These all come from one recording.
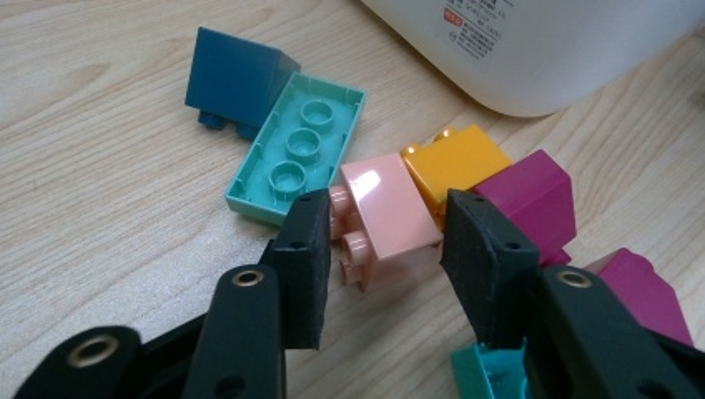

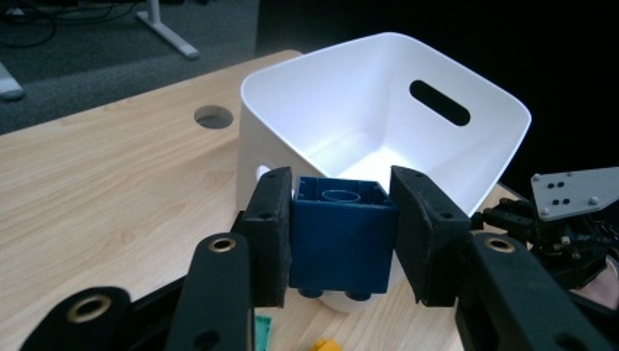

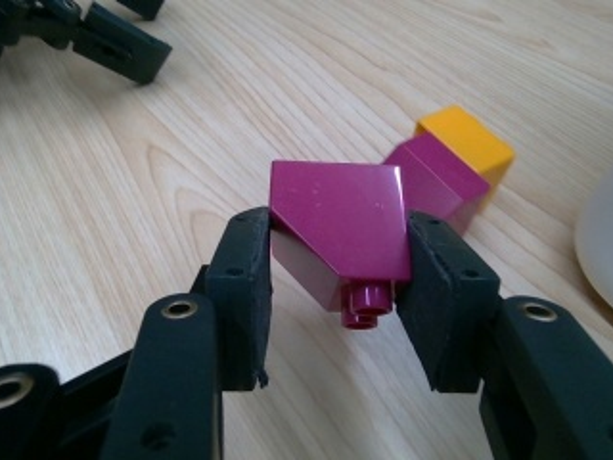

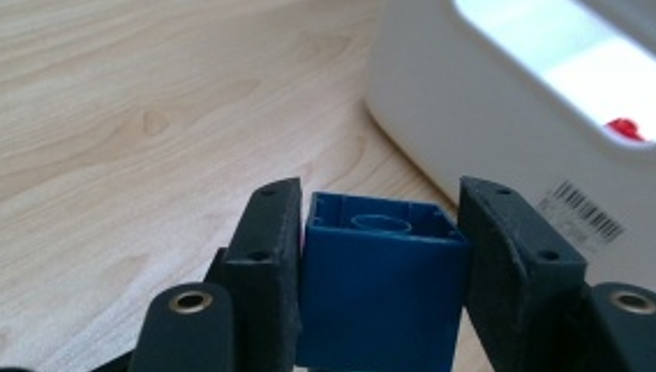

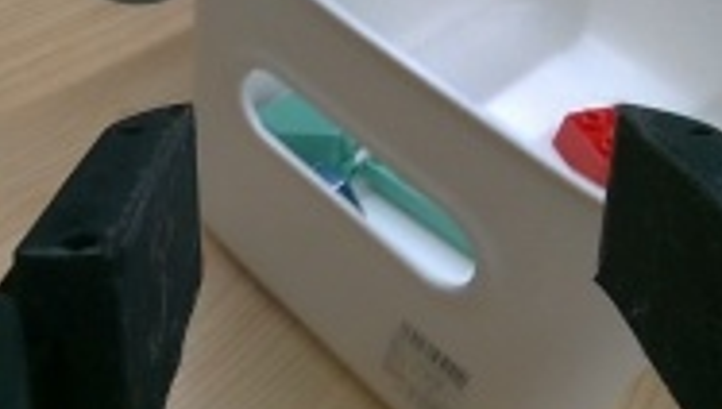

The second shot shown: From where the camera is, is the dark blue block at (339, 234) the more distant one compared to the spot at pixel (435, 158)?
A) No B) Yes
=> A
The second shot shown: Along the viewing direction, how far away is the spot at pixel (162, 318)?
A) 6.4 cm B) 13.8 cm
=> A
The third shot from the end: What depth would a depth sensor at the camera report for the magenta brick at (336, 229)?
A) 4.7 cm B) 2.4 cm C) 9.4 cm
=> C
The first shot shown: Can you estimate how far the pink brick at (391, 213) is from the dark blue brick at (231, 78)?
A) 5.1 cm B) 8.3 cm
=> B
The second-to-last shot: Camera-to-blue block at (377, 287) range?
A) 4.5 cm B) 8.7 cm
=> B
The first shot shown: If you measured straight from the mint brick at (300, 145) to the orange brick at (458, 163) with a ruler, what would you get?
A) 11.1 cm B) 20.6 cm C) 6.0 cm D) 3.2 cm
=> C
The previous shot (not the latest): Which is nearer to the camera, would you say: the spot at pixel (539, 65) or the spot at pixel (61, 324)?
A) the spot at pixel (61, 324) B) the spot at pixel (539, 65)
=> A
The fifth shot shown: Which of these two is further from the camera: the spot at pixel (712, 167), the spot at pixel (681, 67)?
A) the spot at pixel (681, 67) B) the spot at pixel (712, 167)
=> A
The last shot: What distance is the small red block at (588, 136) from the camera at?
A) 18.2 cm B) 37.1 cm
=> B
